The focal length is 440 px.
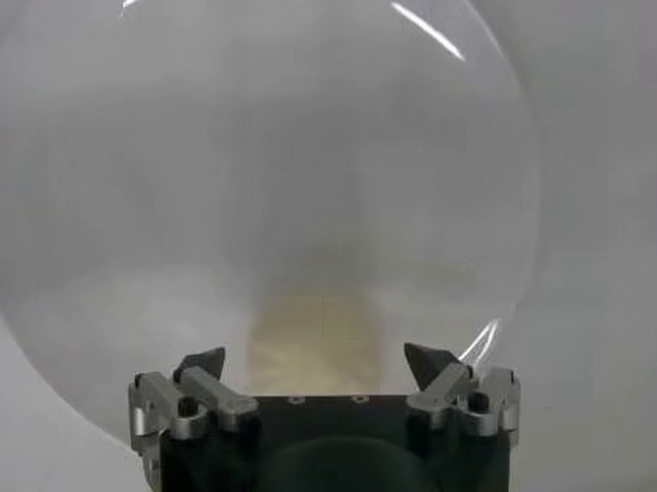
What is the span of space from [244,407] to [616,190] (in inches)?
11.67

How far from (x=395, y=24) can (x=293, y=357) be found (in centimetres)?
20.8

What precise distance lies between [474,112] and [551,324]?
15.5 cm

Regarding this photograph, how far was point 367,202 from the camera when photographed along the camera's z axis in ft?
0.898

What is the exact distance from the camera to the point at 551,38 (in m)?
0.297

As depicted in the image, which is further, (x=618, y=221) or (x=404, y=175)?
(x=618, y=221)

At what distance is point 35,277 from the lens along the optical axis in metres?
0.232

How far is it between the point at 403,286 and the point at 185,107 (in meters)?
0.170

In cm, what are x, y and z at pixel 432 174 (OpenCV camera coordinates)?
(6.4, -4.4, 27.7)

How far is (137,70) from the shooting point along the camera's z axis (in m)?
0.238

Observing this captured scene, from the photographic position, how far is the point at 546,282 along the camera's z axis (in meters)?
0.309

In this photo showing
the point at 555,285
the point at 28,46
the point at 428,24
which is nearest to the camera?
the point at 28,46

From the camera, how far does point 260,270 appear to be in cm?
26.7

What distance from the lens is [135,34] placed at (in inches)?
9.23

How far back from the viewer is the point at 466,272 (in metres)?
0.285

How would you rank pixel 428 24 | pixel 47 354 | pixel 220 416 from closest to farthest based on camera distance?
1. pixel 220 416
2. pixel 47 354
3. pixel 428 24

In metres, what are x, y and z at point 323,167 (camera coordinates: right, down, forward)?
(-0.004, -0.047, 0.267)

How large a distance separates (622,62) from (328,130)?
0.682 feet

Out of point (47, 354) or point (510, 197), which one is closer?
point (47, 354)

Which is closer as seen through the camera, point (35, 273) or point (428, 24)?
point (35, 273)

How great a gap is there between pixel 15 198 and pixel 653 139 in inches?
15.92

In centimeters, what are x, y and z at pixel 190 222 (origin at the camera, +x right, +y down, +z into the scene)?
(-8.2, -1.4, 25.5)

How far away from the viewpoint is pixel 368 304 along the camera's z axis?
0.920 ft
